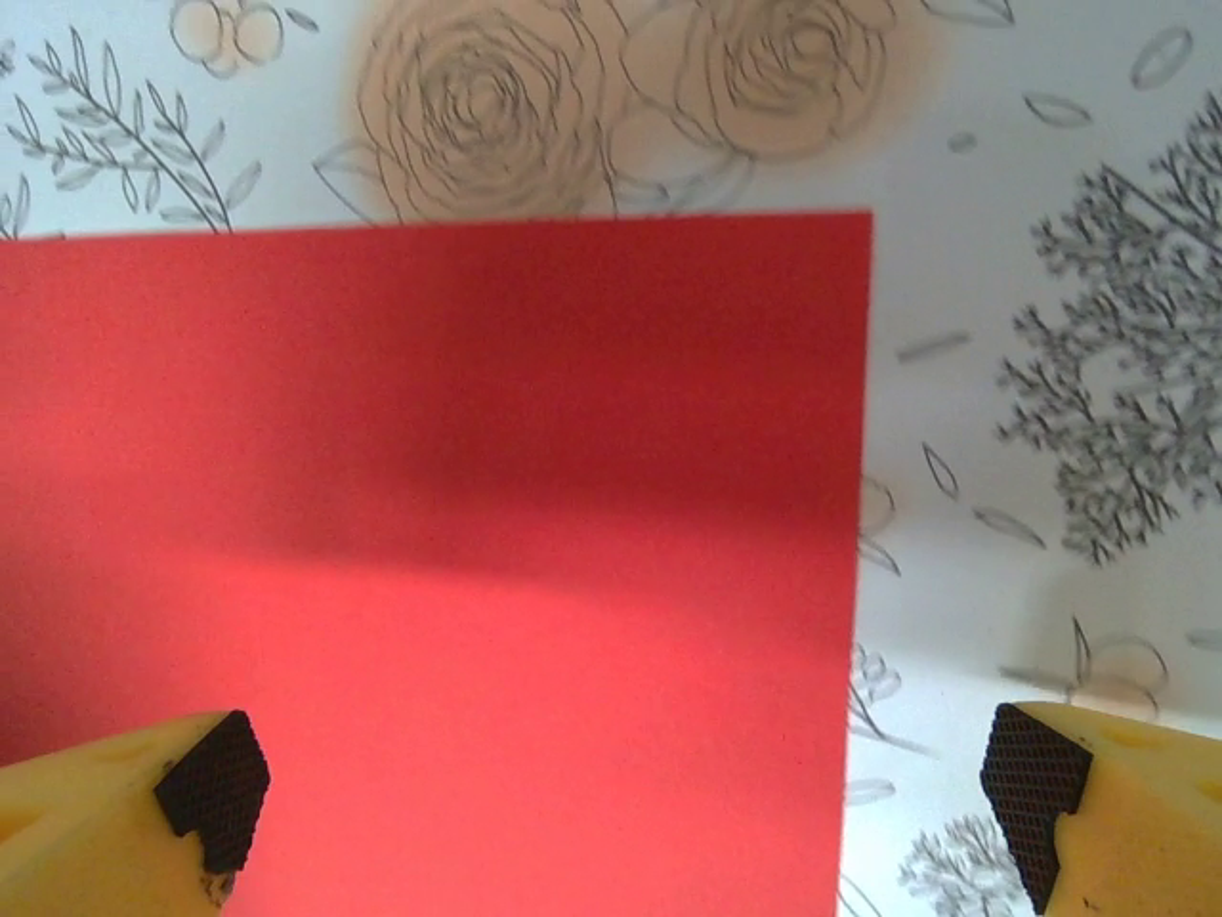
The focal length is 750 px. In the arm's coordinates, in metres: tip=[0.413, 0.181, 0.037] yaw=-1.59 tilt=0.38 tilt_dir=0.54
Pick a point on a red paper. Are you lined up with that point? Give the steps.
Red paper: at (482, 505)
Where the gripper would land: (653, 673)
Error right in the image ≈ -0.026 m
Error up in the image ≈ 0.025 m
Image right, in the arm's axes = (cos(yaw), sin(yaw)) = (cos(-1.59), sin(-1.59)) = (-0.019, -1.000)
Image up, in the arm's axes = (-sin(yaw), cos(yaw)) = (1.000, -0.019)
Move = error right · image right + error up · image up = -0.026 · (-0.019, -1.000) + 0.025 · (1.000, -0.019) = (0.025, 0.026) m
Target = tip + move = (0.413, 0.181) + (0.025, 0.026) = (0.438, 0.207) m
Length of the move = √(0.025² + 0.026²) = 0.036 m
Lined up (within 0.02 m)? 0.036 ≥ 0.02, so no
